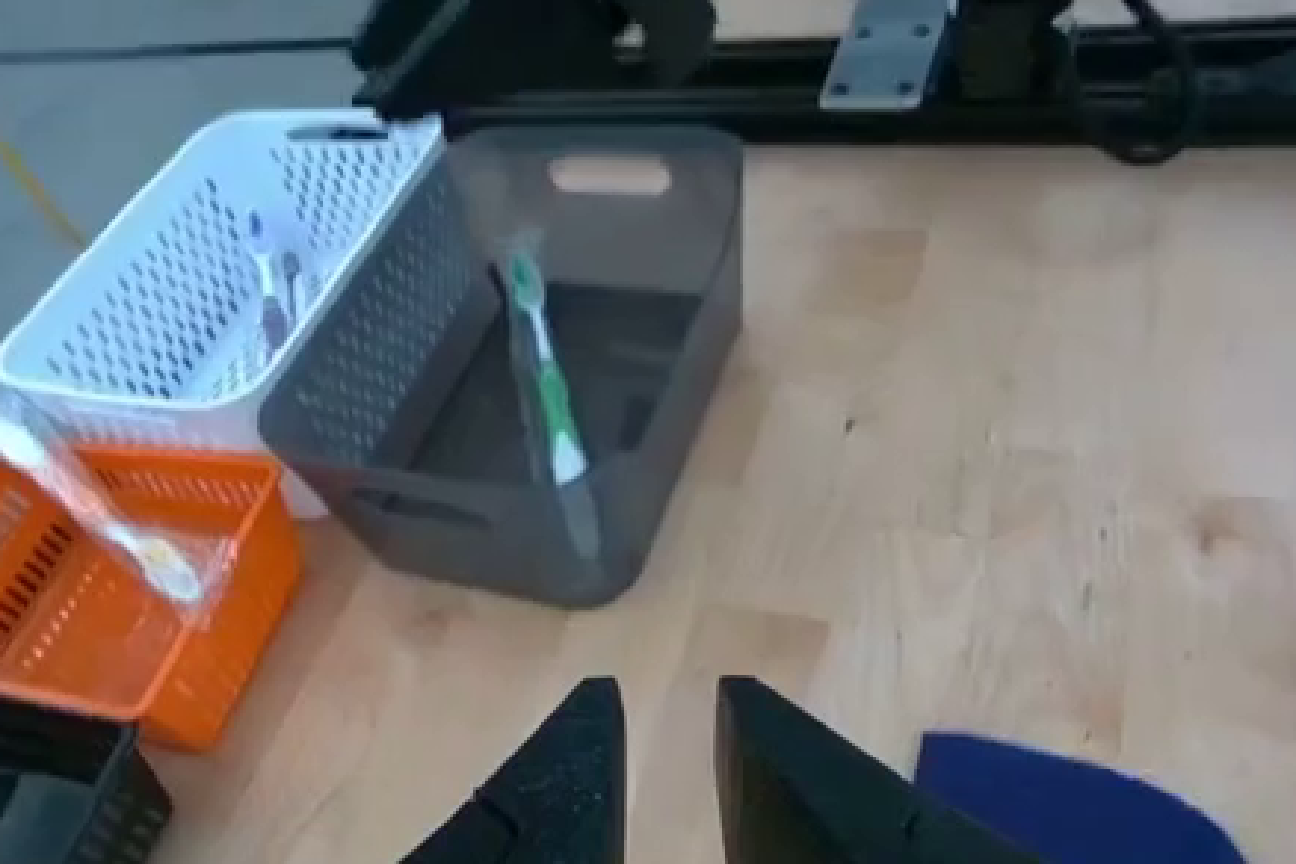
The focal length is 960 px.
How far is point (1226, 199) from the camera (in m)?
0.407
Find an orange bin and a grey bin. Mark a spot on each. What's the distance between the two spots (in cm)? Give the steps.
Orange bin: pixel (16, 616), depth ≈ 41.9 cm
Grey bin: pixel (397, 427), depth ≈ 42.6 cm
Gap across the image ≈ 18.7 cm
Depth gap = 42.6 - 41.9 = 0.7 cm
Total distance = sqrt(gap across the image^2 + depth gap^2) = sqrt(18.7^2 + 0.7^2) = 18.7 cm
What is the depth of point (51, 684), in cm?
40.1
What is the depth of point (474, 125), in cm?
56.6
